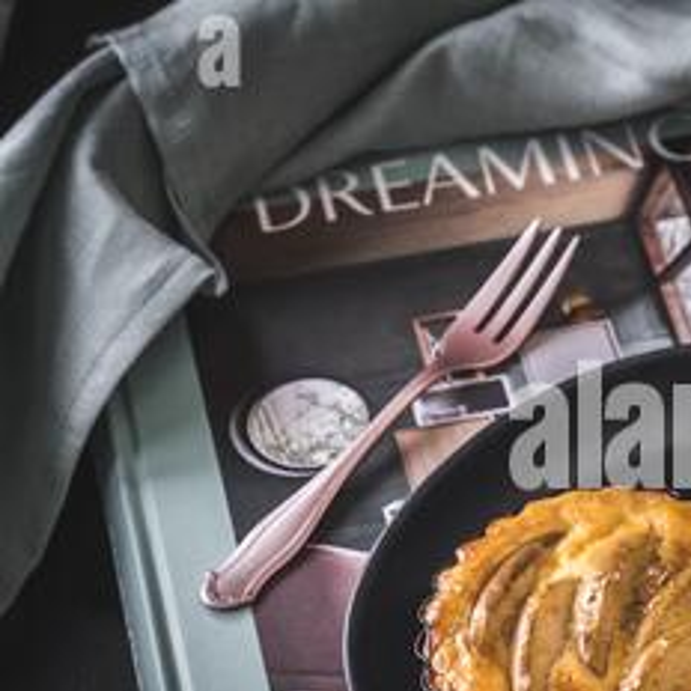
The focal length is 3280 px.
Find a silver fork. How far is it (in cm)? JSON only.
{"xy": [454, 352], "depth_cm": 89.5}
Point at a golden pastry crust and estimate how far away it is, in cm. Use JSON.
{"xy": [618, 641], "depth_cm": 82.0}
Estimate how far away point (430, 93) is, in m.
0.935
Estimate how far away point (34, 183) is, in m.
0.904
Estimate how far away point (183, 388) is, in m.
0.895
